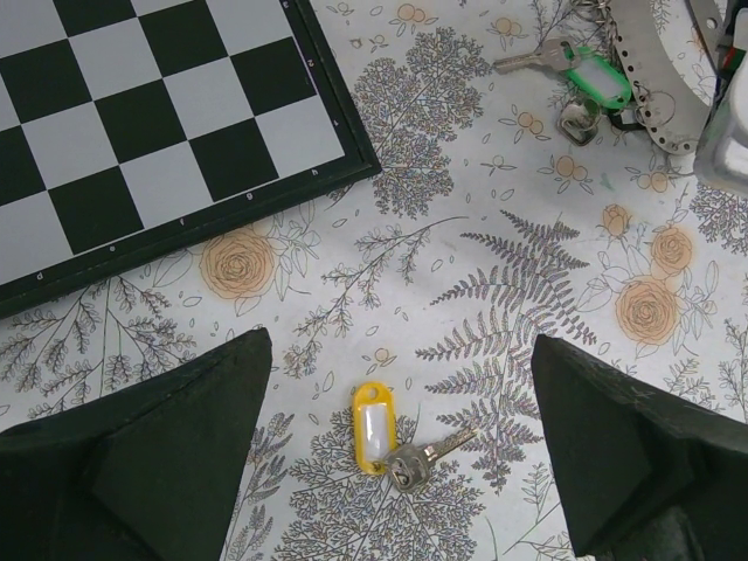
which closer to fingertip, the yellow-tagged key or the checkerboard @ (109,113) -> the yellow-tagged key
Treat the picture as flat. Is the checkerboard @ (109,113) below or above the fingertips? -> above
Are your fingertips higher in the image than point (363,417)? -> yes
